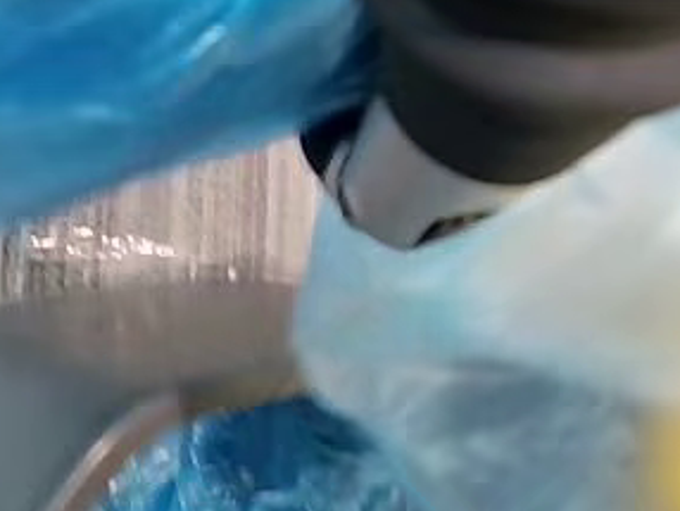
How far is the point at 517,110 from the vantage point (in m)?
0.07

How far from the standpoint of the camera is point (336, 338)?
0.17 m

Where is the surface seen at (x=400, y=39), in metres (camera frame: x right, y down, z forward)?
(0.006, -0.021, 0.068)

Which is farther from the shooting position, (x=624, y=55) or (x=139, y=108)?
(x=139, y=108)

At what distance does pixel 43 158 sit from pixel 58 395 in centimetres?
11.9

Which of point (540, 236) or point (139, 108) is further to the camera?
point (540, 236)

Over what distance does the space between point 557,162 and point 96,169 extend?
0.06 m

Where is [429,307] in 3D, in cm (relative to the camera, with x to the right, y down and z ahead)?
(2.1, 1.1, 17.3)

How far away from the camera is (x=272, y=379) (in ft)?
0.58

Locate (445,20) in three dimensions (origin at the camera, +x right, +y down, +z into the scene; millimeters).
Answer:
(9, -21, 63)

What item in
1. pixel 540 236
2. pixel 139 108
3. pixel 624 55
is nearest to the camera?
pixel 624 55

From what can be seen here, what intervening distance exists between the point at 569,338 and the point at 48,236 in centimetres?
45.5

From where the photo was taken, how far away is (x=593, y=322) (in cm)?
15.8

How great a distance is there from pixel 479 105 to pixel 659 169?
0.398ft

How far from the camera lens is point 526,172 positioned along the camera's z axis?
0.274 ft

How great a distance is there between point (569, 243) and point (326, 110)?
8.0cm

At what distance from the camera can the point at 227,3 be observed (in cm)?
8.1

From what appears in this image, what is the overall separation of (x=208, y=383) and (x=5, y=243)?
39.3 cm

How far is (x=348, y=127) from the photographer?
99 mm

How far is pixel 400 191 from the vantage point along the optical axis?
9.8cm

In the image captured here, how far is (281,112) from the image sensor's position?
94 mm

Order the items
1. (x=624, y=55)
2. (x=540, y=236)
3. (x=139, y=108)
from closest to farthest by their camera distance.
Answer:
1. (x=624, y=55)
2. (x=139, y=108)
3. (x=540, y=236)
